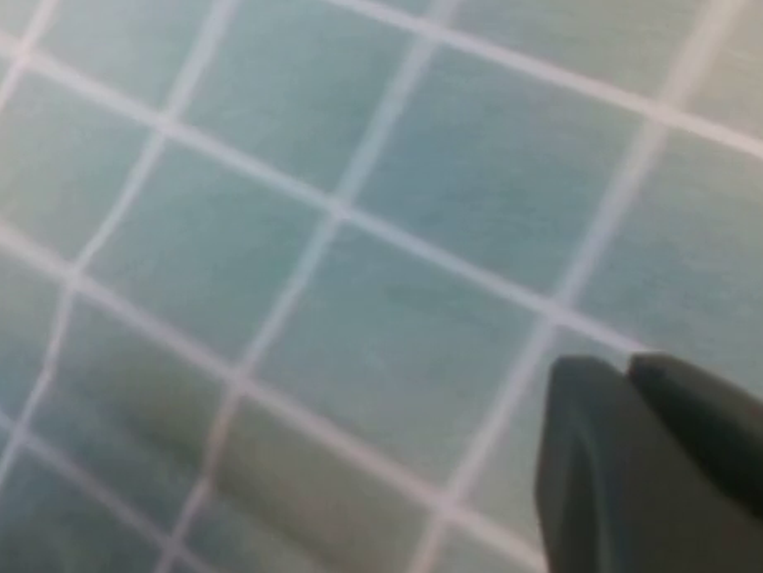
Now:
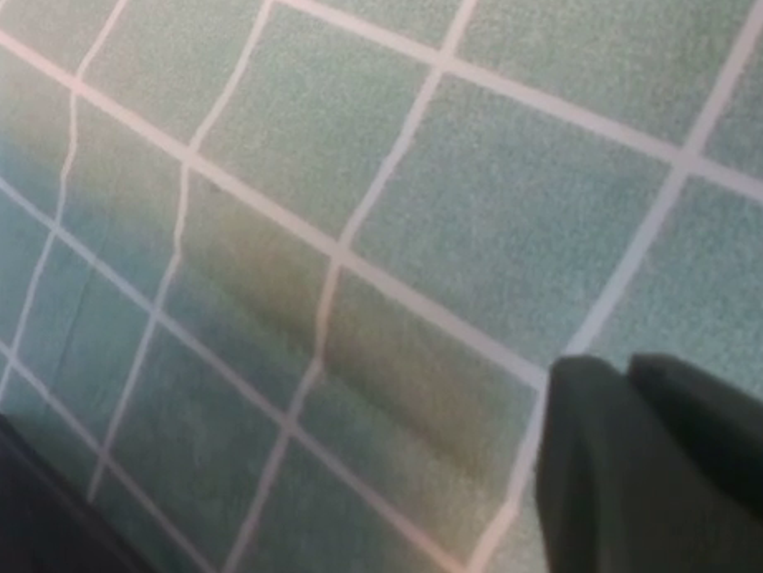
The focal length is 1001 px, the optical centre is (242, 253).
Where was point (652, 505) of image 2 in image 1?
on the gripper
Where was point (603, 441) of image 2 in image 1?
on the gripper
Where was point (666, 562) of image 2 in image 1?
on the gripper
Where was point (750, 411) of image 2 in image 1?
on the gripper
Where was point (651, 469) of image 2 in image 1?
on the gripper
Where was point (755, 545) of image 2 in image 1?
on the gripper
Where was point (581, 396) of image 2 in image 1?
on the gripper
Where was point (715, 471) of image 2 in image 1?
on the gripper
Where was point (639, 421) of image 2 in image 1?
on the gripper
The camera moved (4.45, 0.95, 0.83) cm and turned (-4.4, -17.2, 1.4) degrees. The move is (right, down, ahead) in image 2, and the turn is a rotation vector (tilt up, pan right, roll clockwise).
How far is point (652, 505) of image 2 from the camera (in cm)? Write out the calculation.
Match in image 1: it moves with the camera, so can't triangulate
Depth by eye ≈ 7.0 cm
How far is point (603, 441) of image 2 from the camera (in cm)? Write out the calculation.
Match in image 1: it moves with the camera, so can't triangulate
Depth by eye ≈ 8.7 cm
